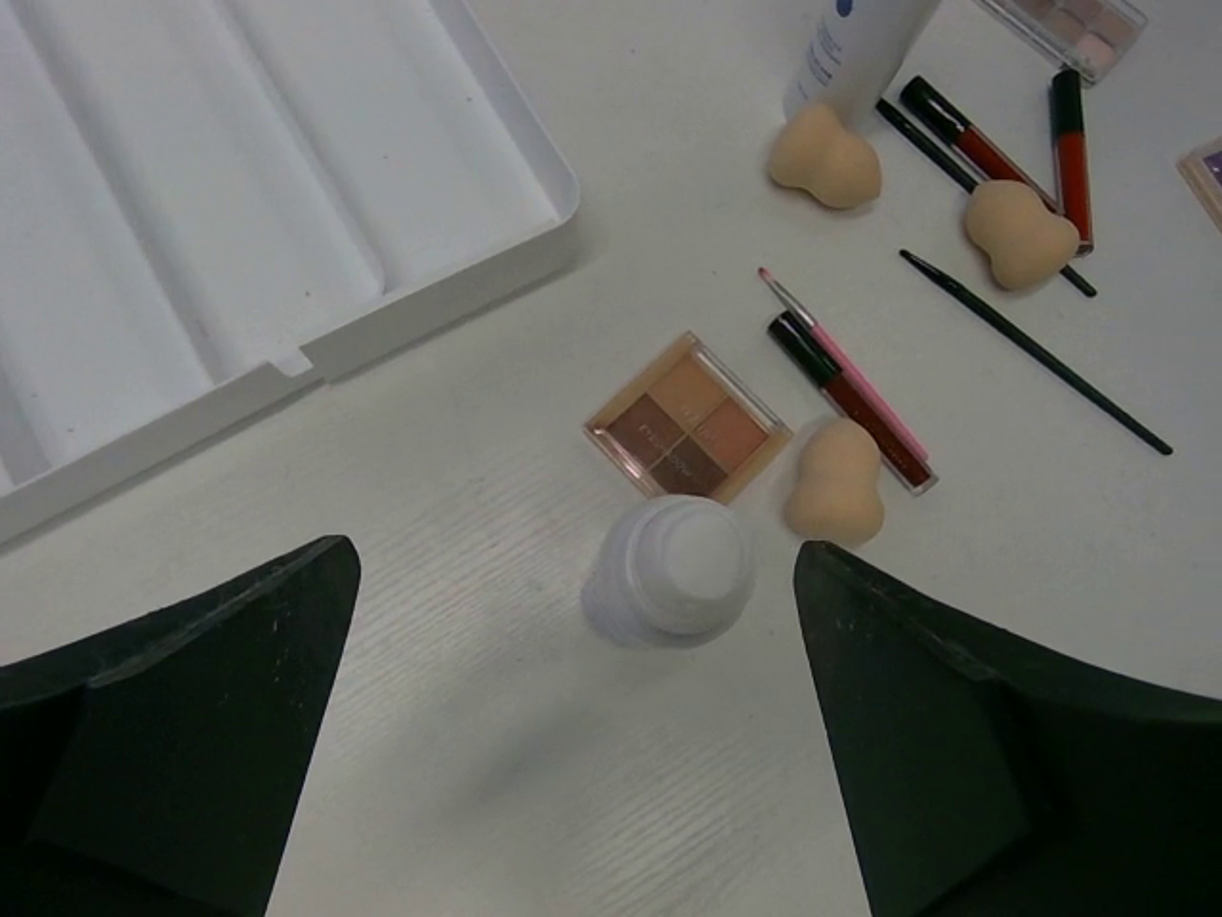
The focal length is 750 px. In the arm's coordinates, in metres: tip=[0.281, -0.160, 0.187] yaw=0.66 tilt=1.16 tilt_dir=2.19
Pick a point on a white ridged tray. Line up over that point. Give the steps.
White ridged tray: at (251, 172)
Spot straight below the gripper: (550, 621)
Error right in the image: about -0.144 m
Error up in the image: about 0.201 m
Image right, in the arm's axes = (cos(yaw), sin(yaw)) = (cos(0.66), sin(0.66)) = (0.790, 0.613)
Image up, in the arm's axes = (-sin(yaw), cos(yaw)) = (-0.613, 0.790)
Move = error right * image right + error up * image up = -0.144 * (0.790, 0.613) + 0.201 * (-0.613, 0.790) = (-0.237, 0.071) m
Target = tip + move = (0.281, -0.160) + (-0.237, 0.071) = (0.044, -0.089) m
Distance to move = sqrt((-0.237)^2 + 0.071^2) = 0.247 m
Lined up already (within 0.02 m)? 0.247 >= 0.02, so no
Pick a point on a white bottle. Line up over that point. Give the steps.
White bottle: at (669, 570)
Spot straight below the gripper: (550, 621)
Error right in the image: about 0.022 m
Error up in the image: about 0.001 m
Image right, in the arm's axes = (cos(yaw), sin(yaw)) = (cos(0.66), sin(0.66)) = (0.790, 0.613)
Image up, in the arm's axes = (-sin(yaw), cos(yaw)) = (-0.613, 0.790)
Move = error right * image right + error up * image up = 0.022 * (0.790, 0.613) + 0.001 * (-0.613, 0.790) = (0.017, 0.014) m
Target = tip + move = (0.281, -0.160) + (0.017, 0.014) = (0.298, -0.146) m
Distance to move = sqrt(0.017^2 + 0.014^2) = 0.022 m
Lined up already (within 0.02 m)? 0.022 >= 0.02, so no
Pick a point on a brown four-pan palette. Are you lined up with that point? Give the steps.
Brown four-pan palette: at (688, 419)
Spot straight below the gripper: (550, 621)
Error right in the image: about 0.059 m
Error up in the image: about 0.089 m
Image right, in the arm's axes = (cos(yaw), sin(yaw)) = (cos(0.66), sin(0.66)) = (0.790, 0.613)
Image up, in the arm's axes = (-sin(yaw), cos(yaw)) = (-0.613, 0.790)
Move = error right * image right + error up * image up = 0.059 * (0.790, 0.613) + 0.089 * (-0.613, 0.790) = (-0.008, 0.106) m
Target = tip + move = (0.281, -0.160) + (-0.008, 0.106) = (0.273, -0.054) m
Distance to move = sqrt((-0.008)^2 + 0.106^2) = 0.106 m
Lined up (within 0.02 m)? 0.106 >= 0.02, so no
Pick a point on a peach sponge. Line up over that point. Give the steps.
Peach sponge: at (839, 480)
Spot straight below the gripper: (550, 621)
Error right in the image: about 0.114 m
Error up in the image: about 0.056 m
Image right, in the arm's axes = (cos(yaw), sin(yaw)) = (cos(0.66), sin(0.66)) = (0.790, 0.613)
Image up, in the arm's axes = (-sin(yaw), cos(yaw)) = (-0.613, 0.790)
Move = error right * image right + error up * image up = 0.114 * (0.790, 0.613) + 0.056 * (-0.613, 0.790) = (0.056, 0.114) m
Target = tip + move = (0.281, -0.160) + (0.056, 0.114) = (0.337, -0.046) m
Distance to move = sqrt(0.056^2 + 0.114^2) = 0.127 m
Lined up already (within 0.02 m)? 0.127 >= 0.02, so no
